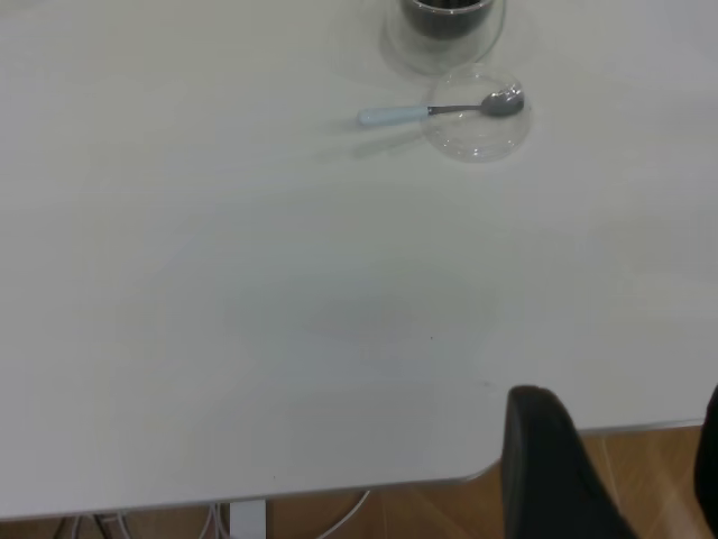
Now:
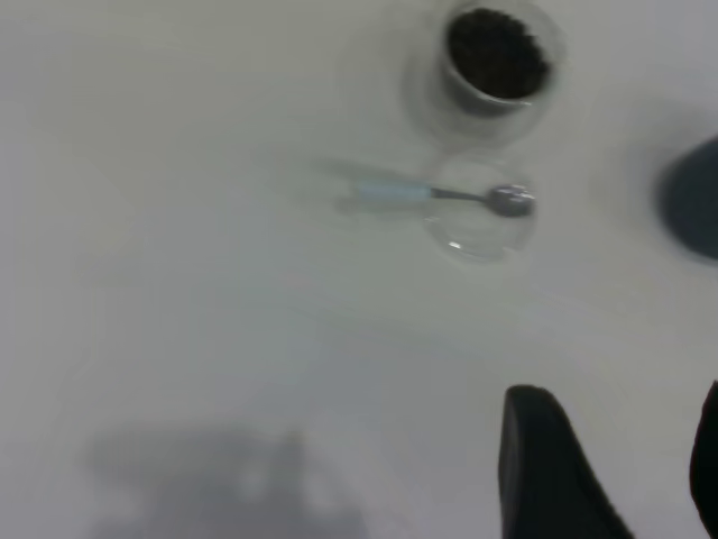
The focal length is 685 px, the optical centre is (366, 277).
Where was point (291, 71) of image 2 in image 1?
[282, 60]
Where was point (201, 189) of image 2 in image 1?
[233, 168]
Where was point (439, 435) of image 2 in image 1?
[500, 309]
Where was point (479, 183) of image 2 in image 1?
[471, 97]
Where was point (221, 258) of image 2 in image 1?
[265, 217]
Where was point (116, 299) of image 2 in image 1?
[185, 271]
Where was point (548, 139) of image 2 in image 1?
[521, 47]
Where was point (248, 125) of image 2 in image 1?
[258, 109]
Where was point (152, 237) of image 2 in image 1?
[202, 216]
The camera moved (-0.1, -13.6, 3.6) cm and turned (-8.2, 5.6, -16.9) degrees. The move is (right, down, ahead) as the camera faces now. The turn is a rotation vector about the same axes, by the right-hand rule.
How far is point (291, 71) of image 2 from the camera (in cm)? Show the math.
In image 1: (282, 60)
Lens distortion: small
With the camera's turn undone = (282, 60) rotated by (8.2, -5.6, 16.9) degrees = (294, -83)
Disparity in y = -83 − 71 = -154 px
Pixels from centre = -83 − 277 = -360 px
Depth = (focal length × move down − pixels from centre × move ahead) ÷ disparity = (685 × (-13.6) − (-360) × 3.6) ÷ (-154) = (-9316 − (-1296)) ÷ (-154) = -8020 ÷ (-154) = 52.1 cm
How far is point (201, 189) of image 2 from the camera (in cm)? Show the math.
In image 1: (233, 168)
Lens distortion: small
With the camera's turn undone = (233, 168) rotated by (8.2, -5.6, 16.9) degrees = (211, 15)
Disparity in y = 15 − 189 = -174 px
Pixels from centre = 15 − 277 = -262 px
Depth = (focal length × move down − pixels from centre × move ahead) ÷ disparity = (685 × (-13.6) − (-262) × 3.6) ÷ (-174) = (-9316 − (-943.2)) ÷ (-174) = -8372.8 ÷ (-174) = 48.1 cm
